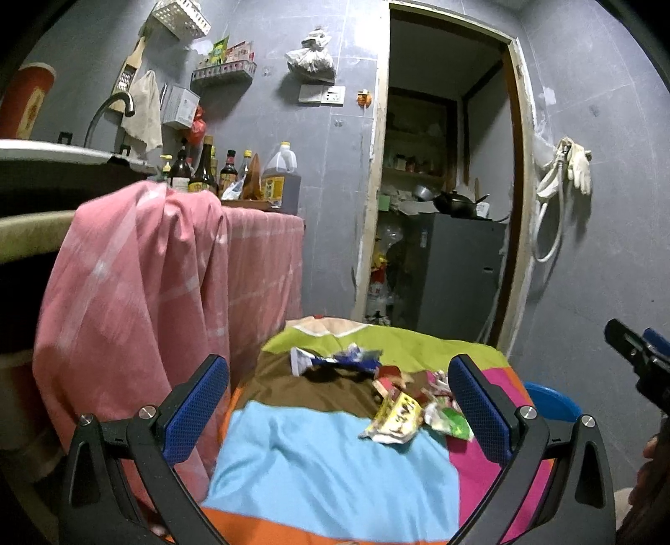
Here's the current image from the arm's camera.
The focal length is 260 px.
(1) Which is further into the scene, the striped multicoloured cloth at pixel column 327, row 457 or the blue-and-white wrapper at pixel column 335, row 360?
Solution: My answer is the blue-and-white wrapper.
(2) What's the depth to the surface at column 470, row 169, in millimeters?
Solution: The camera is 1730 mm from the surface at column 470, row 169.
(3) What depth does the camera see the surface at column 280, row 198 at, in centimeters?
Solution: It's roughly 71.4 cm from the lens.
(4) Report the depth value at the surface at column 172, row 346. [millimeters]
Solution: Close to 199 mm.
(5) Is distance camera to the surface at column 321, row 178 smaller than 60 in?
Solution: Yes
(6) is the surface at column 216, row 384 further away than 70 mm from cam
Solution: Yes
